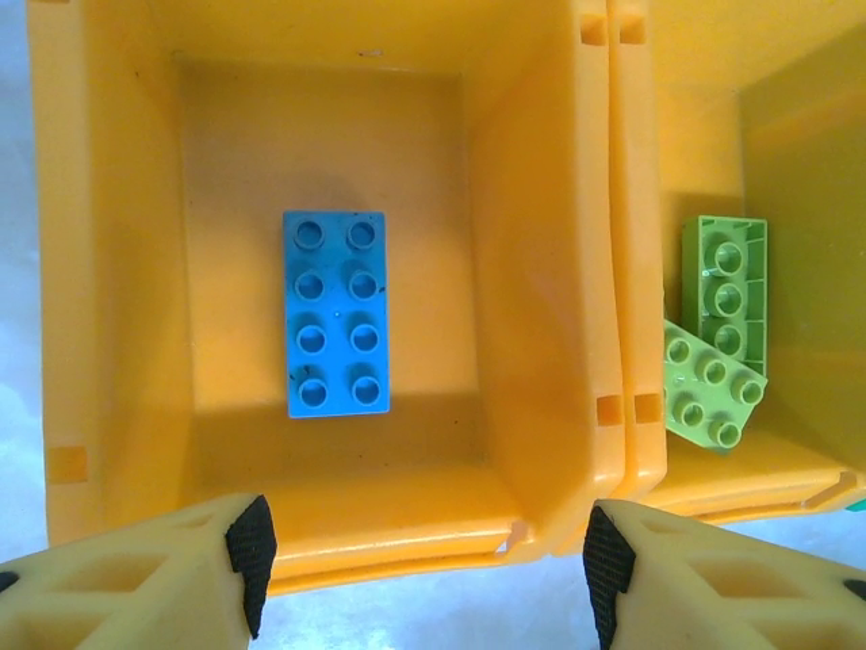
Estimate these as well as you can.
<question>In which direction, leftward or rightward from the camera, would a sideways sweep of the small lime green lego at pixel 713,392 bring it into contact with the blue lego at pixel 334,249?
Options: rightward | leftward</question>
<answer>leftward</answer>
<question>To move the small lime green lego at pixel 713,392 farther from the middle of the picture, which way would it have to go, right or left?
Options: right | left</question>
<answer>right</answer>
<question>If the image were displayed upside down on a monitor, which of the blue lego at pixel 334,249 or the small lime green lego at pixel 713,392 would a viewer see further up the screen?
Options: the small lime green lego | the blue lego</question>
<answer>the small lime green lego</answer>
